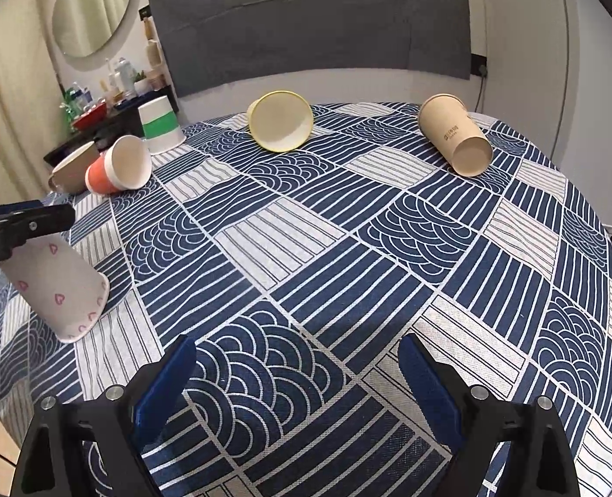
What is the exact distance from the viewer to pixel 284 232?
0.20 m

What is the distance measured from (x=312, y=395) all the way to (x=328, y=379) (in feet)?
0.04

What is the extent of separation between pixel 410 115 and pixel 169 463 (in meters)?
0.50

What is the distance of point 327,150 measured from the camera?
29.3 cm

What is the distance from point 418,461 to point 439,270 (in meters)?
0.12

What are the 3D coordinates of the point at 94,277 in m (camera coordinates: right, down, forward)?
(-0.169, 0.021, 0.165)

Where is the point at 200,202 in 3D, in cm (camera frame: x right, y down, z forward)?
(-10.3, -4.6, 24.6)

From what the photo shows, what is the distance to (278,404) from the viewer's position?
11.4 centimetres

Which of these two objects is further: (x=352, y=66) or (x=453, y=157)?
(x=352, y=66)

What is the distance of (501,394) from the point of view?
0.10 m

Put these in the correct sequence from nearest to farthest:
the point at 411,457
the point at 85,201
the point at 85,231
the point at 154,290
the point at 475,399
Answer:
the point at 475,399 → the point at 411,457 → the point at 154,290 → the point at 85,231 → the point at 85,201

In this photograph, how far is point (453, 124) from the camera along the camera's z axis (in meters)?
0.22

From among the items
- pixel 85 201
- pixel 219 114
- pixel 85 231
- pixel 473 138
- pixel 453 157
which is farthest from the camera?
pixel 219 114

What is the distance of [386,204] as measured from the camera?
21.2 centimetres

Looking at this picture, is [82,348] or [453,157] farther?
[453,157]

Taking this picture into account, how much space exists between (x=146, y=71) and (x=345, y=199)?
3.814 ft

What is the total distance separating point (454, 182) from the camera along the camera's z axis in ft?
0.76

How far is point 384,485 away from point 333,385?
0.06 metres

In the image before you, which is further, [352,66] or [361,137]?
[352,66]

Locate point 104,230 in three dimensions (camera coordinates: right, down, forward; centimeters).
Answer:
(-22.9, -2.4, 24.3)

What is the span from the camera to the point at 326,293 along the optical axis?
0.16m

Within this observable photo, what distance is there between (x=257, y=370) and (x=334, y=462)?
0.06 meters

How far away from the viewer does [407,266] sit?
16.5 cm
